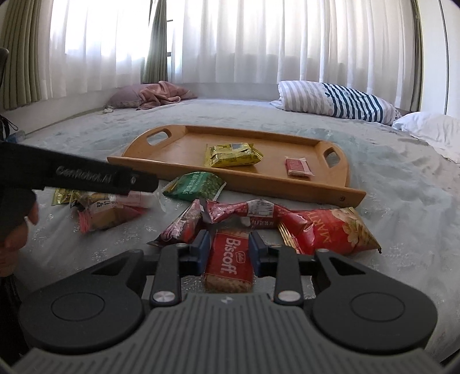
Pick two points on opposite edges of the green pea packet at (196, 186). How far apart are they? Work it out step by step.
Actual size ≈ 7.3 cm
Edge pixels: (164, 188), (224, 185)
Apparent size = √((224 - 164)² + (188 - 185)²) = 60 px
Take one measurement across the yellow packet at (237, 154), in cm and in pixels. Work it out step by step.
Actual size ≈ 8.6 cm
Edge pixels: (205, 157), (260, 152)
Apparent size = √((260 - 205)² + (157 - 152)²) = 55 px
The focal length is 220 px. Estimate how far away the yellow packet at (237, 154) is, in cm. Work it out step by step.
Distance from the camera = focal length × actual size / apparent size = 220 × 8.6 / 55 = 34.4 cm
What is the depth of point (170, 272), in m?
0.071
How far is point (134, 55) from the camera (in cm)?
131.9
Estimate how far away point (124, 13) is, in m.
1.056
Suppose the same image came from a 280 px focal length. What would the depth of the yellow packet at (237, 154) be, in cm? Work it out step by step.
Distance from the camera = focal length × actual size / apparent size = 280 × 8.6 / 55 = 43.8 cm
